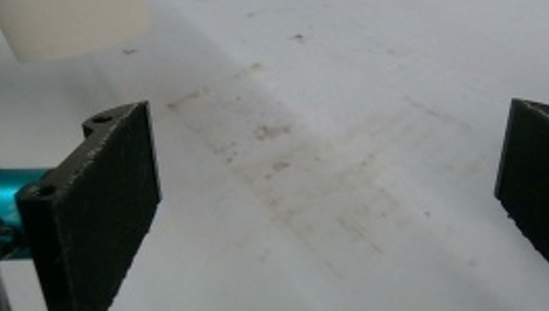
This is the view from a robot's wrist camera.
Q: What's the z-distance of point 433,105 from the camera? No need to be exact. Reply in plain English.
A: Depth: 28 cm.
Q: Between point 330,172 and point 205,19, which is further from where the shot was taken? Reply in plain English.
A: It would be point 205,19.
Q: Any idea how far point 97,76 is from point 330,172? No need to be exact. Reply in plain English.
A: Roughly 21 cm.
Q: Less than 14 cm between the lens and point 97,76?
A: Nope
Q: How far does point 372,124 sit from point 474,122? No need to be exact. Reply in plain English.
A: Roughly 6 cm.
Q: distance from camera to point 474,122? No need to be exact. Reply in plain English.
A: Estimated at 26 cm.
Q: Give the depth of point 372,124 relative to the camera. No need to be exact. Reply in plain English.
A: Roughly 27 cm from the viewpoint.
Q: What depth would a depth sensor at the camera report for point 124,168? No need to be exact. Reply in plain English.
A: 9 cm.
